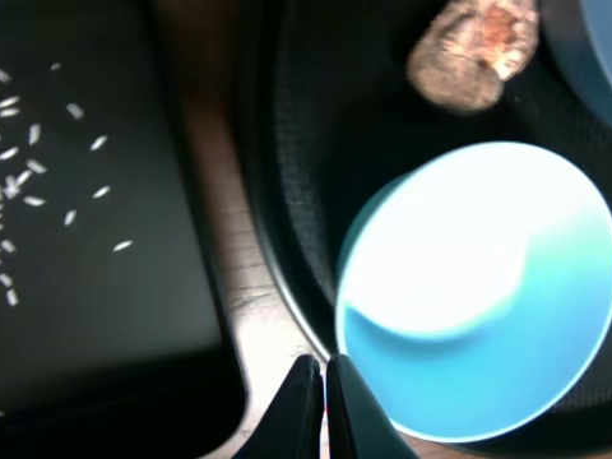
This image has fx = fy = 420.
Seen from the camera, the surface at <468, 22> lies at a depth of 15.5cm.
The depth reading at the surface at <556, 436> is 22.4cm.
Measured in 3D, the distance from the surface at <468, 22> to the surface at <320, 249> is 10.9cm.
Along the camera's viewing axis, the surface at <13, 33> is 15.2cm out.
